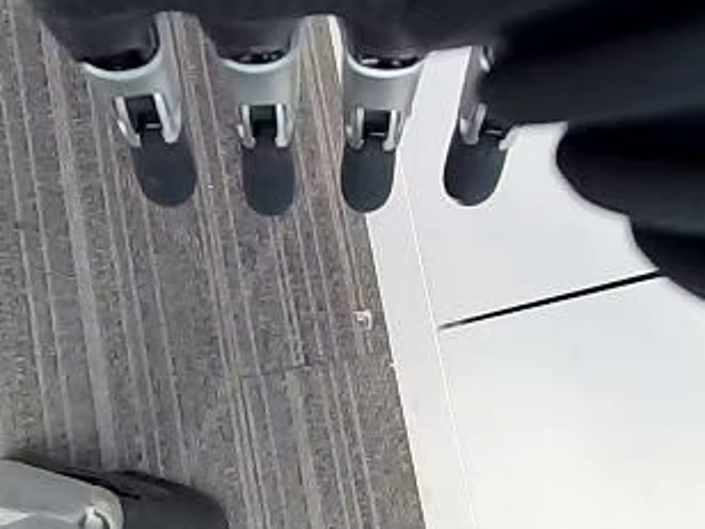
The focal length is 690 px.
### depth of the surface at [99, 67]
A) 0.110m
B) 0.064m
A) 0.110m

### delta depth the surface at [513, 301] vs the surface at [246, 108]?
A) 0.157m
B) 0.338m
B) 0.338m

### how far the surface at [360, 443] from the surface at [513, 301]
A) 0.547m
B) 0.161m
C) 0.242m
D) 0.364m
C) 0.242m

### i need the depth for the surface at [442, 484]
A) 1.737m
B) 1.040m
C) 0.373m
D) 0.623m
D) 0.623m

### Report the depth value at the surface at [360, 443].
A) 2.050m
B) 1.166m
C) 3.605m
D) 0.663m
D) 0.663m

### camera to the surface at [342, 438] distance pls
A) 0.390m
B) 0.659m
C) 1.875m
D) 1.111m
B) 0.659m

